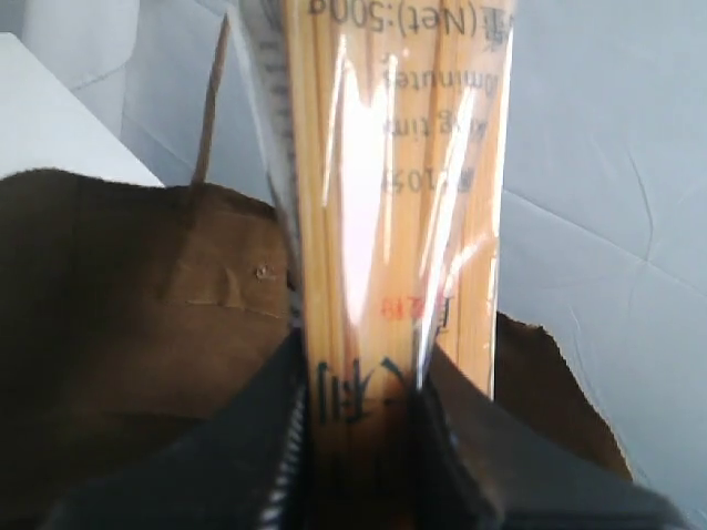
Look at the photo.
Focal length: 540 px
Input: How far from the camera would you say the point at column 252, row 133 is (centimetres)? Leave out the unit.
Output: 81.3
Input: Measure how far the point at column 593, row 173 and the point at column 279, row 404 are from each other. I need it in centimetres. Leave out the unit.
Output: 55.2
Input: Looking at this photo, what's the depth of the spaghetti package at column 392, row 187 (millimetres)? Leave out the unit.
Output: 96
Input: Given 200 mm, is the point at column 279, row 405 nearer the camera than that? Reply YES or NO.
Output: YES
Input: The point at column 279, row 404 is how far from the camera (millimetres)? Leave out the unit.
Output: 83
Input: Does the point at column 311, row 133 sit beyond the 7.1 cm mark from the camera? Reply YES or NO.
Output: YES
